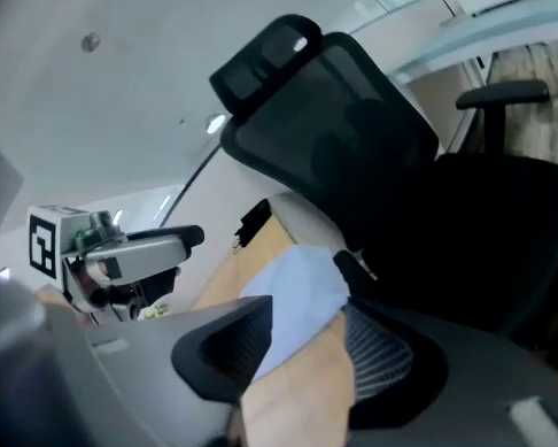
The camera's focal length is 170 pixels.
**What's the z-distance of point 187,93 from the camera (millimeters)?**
The camera is 2945 mm from point 187,93.

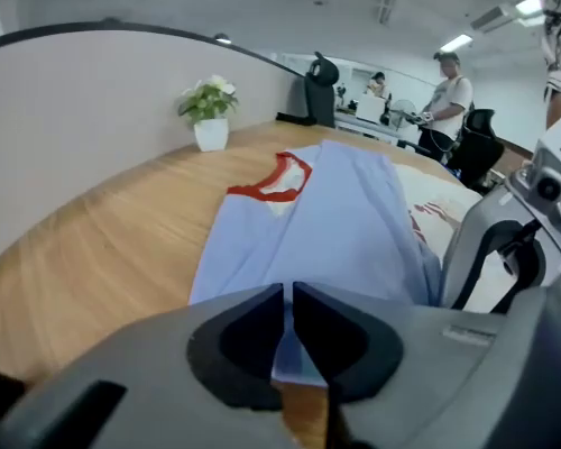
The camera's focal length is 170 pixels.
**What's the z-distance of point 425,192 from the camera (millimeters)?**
The camera is 285 mm from point 425,192.

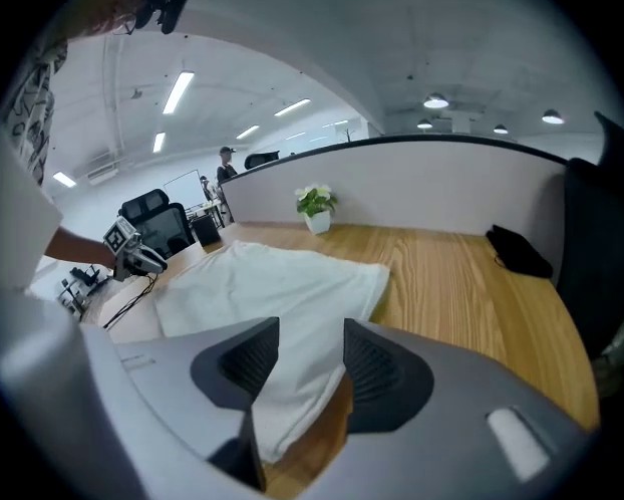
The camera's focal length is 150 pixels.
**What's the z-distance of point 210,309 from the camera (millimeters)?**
The camera is 238 mm from point 210,309.

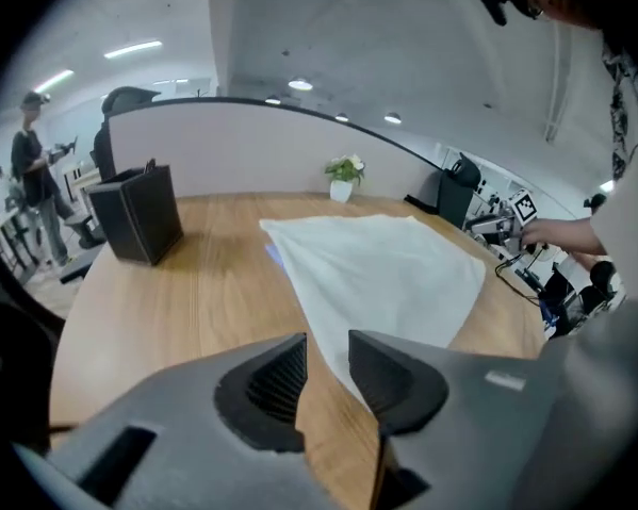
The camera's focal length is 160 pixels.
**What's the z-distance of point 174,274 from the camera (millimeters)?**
The camera is 169 mm from point 174,274.

